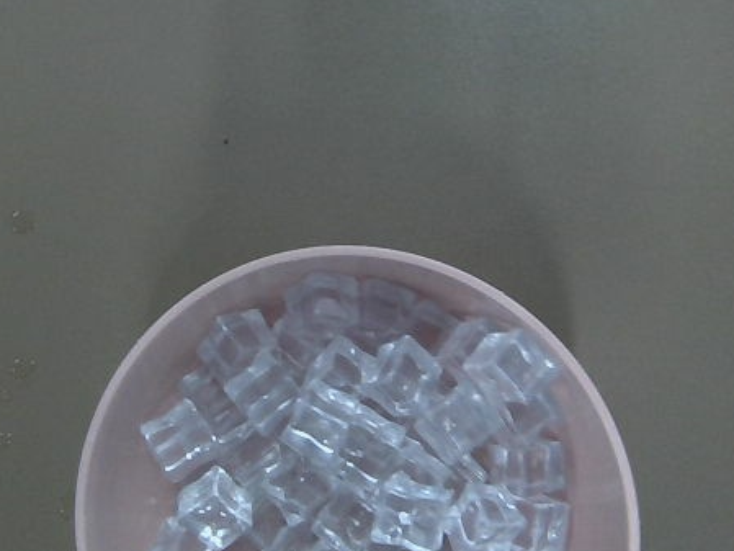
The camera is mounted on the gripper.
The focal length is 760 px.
Q: How far is the spot at pixel x=97, y=391 from me, looking through this camera? (in mm) Answer in JSON.
A: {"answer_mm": 373}
Q: How far is the spot at pixel x=675, y=530 from me, looking through this camera? (in mm) Answer in JSON.
A: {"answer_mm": 348}
Q: How far is the spot at pixel x=249, y=430 from me, looking through this camera? (in mm) Answer in JSON.
A: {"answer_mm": 305}
Q: How far is the spot at pixel x=501, y=46 from me, looking through this camera? (in mm) Answer in JSON.
A: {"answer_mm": 357}
Q: How far is the spot at pixel x=530, y=440 from me, looking through this camera? (in mm) Answer in JSON.
A: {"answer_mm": 295}
Q: How far is the spot at pixel x=301, y=422 from me, looking through this camera? (in mm) Answer in JSON.
A: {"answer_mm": 301}
Q: Is the gap between the camera and the spot at pixel x=662, y=353 smaller than 200 millimetres? Answer in JSON.
A: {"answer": false}
Q: Can you estimate how far the spot at pixel x=501, y=46 is from the spot at pixel x=675, y=530? (in mm) Answer in JSON.
A: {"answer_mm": 237}
